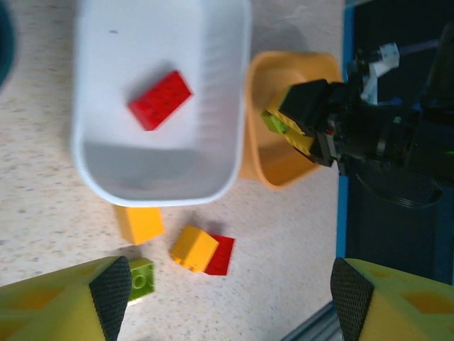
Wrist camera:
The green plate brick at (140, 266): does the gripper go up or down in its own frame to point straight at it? down
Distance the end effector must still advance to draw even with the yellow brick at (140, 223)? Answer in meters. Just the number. 0.136
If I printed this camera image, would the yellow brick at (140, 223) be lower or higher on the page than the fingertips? Higher
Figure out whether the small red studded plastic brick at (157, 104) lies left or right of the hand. left
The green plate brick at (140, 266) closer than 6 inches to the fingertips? No
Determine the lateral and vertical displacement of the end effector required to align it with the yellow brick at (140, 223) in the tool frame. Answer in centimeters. left 8.4, down 8.7
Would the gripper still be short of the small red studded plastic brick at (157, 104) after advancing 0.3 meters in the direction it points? No
